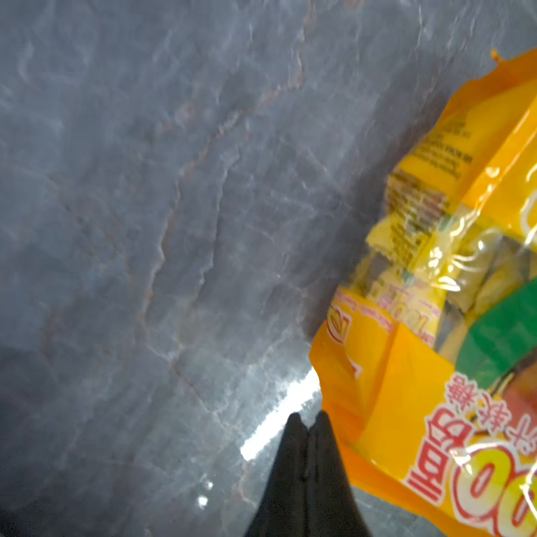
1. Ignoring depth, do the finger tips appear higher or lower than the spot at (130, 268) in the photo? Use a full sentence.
The finger tips are lower in the photo.
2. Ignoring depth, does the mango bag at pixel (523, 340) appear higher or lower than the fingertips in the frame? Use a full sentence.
In the frame, the mango bag at pixel (523, 340) appears higher than the fingertips.
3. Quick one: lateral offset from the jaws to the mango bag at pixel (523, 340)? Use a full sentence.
The left/right gap between the gripper fingers and the mango bag measures 2.9 inches right.
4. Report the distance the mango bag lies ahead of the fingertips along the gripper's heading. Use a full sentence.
The approach-axis offset between the TCP and the mango bag is 0.7 inches.
